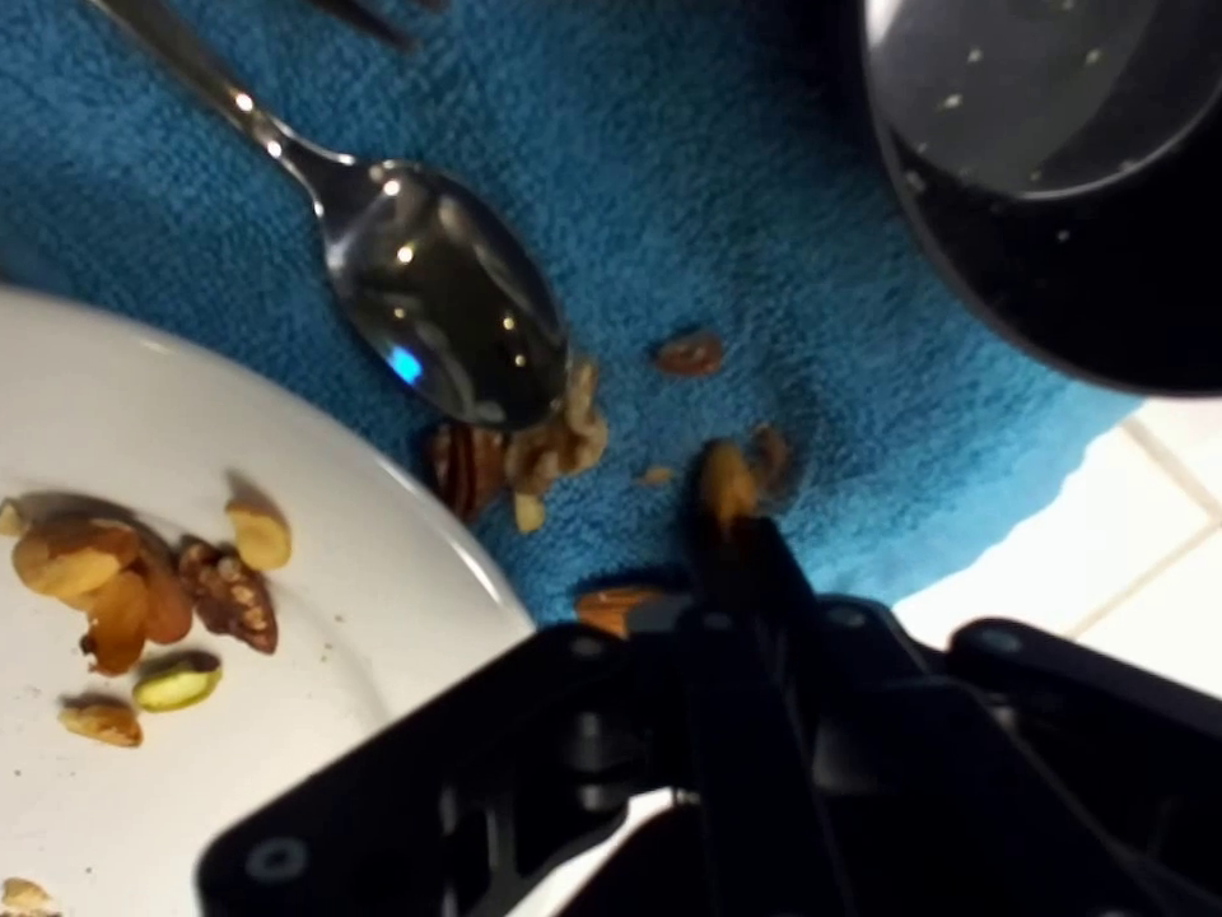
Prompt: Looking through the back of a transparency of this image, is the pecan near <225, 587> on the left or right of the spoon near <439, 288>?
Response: Right

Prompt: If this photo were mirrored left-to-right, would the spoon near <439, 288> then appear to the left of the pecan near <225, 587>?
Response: Yes

